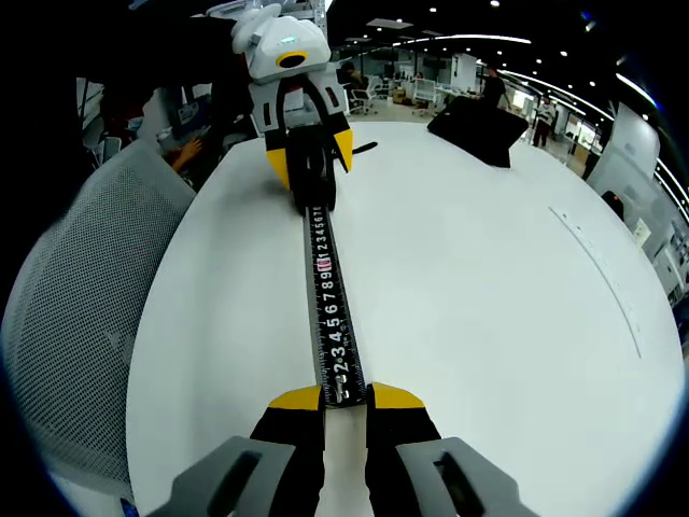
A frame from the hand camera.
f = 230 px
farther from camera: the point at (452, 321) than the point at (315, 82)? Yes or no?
No.

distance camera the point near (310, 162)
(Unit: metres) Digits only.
0.211

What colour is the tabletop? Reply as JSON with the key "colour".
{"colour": "white"}

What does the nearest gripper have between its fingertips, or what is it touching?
the end of a tape measure

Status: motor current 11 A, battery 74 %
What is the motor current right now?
The motor current is 11 A.

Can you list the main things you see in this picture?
tape measure, two grippers, white table, mesh chair, people, ceiling lights

